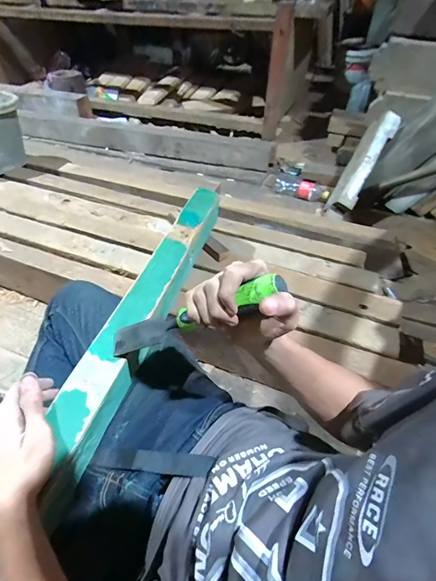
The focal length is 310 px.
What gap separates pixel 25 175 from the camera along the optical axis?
3.742ft

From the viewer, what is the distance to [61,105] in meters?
1.702

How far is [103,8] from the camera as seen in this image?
1.674 metres

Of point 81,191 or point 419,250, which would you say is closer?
point 419,250

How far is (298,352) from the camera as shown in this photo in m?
0.365

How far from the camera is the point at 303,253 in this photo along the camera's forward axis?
0.799 metres

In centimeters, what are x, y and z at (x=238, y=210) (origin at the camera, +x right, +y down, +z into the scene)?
(6.4, -25.0, 96.5)

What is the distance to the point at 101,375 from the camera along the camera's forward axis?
40.0 centimetres

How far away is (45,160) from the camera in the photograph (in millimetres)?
1230

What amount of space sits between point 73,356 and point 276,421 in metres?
0.370

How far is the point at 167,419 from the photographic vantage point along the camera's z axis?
17.99 inches

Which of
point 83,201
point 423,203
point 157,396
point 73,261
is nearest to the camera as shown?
point 157,396

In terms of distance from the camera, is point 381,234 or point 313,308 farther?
point 381,234

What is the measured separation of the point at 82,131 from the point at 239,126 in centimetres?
85.6

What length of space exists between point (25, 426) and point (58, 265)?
1.759 feet

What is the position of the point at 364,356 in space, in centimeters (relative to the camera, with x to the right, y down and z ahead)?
(27.8, 12.6, 58.2)

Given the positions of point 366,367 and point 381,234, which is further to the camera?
point 381,234

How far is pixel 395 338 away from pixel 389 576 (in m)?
0.506

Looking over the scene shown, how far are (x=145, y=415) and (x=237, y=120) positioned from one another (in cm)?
168.0

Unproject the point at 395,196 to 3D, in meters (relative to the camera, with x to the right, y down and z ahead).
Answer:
(0.632, -0.334, 1.102)

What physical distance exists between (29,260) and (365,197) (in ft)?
3.561

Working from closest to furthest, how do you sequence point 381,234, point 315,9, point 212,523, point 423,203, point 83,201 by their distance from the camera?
1. point 212,523
2. point 381,234
3. point 83,201
4. point 423,203
5. point 315,9

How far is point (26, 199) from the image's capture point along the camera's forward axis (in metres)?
0.979
